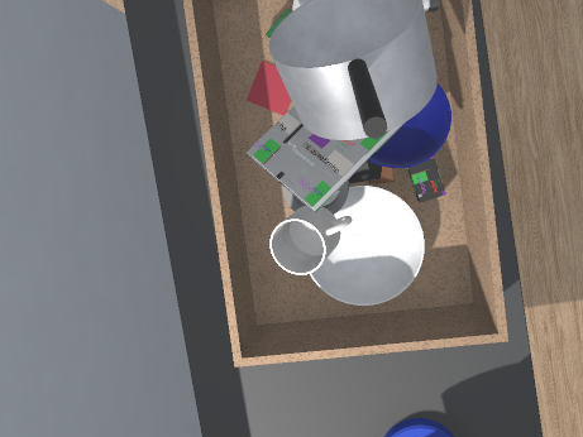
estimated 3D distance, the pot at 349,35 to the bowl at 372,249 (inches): 14.4
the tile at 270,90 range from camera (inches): 41.0
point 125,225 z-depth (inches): 45.6
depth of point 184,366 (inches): 54.5
